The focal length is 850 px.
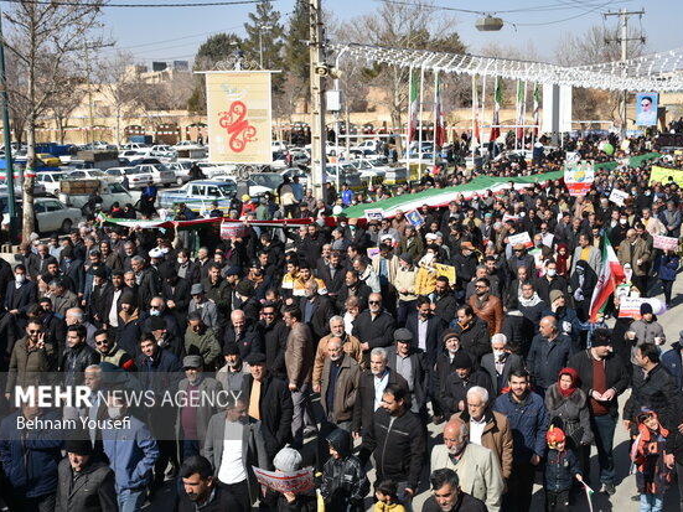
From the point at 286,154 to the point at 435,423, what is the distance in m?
38.4

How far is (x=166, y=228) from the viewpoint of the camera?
15.7m

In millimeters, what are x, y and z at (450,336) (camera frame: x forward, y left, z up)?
(7954, -1029, -760)

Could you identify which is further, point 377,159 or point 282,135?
point 282,135

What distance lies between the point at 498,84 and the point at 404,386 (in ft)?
88.5

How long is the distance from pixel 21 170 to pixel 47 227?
3040mm

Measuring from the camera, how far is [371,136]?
192 ft

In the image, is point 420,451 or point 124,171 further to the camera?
point 124,171

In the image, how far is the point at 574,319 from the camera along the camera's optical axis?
9.97 m

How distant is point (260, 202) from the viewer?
66.7ft

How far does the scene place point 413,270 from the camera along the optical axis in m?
11.5

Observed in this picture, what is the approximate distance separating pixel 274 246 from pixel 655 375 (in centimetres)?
764

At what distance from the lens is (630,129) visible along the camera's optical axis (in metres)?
72.6

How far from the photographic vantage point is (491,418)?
20.7 feet

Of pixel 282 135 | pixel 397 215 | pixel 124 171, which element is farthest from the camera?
pixel 282 135

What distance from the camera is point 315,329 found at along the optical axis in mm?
9961

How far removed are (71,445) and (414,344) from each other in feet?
14.8

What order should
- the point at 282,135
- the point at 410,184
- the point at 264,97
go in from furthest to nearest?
1. the point at 282,135
2. the point at 410,184
3. the point at 264,97

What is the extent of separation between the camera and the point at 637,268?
13937 mm

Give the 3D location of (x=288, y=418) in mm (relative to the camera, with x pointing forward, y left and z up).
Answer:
(7280, 458, -1396)

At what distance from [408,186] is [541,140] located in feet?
80.9

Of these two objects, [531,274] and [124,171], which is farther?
[124,171]

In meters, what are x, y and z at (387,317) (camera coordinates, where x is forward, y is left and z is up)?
(9.24, -0.50, -0.68)
